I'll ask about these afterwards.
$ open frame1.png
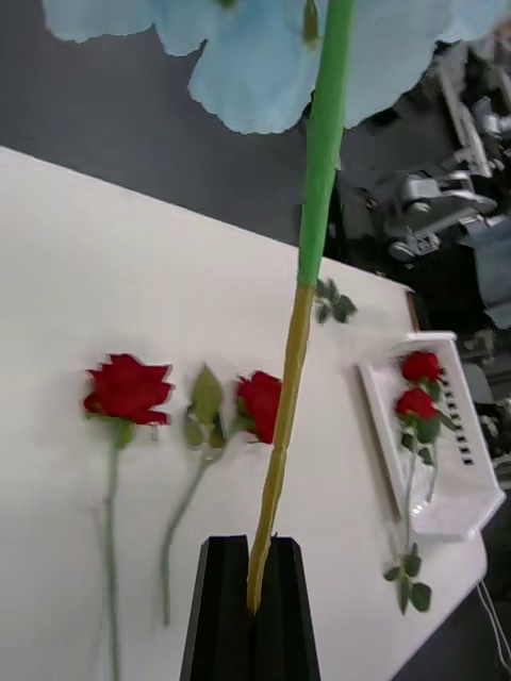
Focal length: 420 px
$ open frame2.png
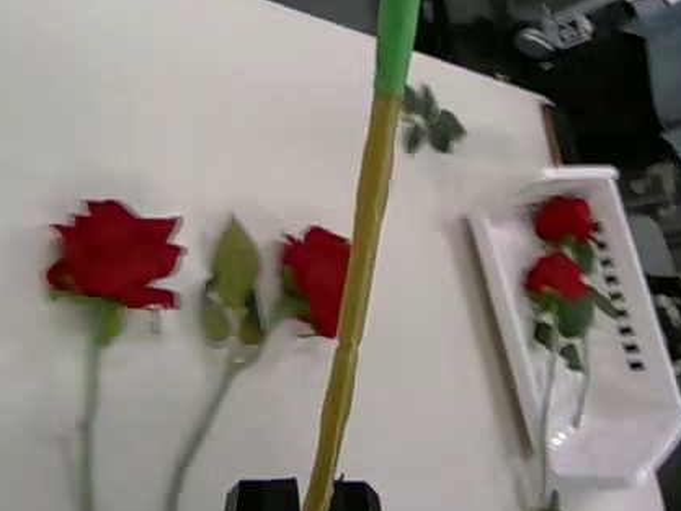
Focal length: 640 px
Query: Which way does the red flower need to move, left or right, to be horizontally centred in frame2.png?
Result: right
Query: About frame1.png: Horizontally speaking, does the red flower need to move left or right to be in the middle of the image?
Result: right
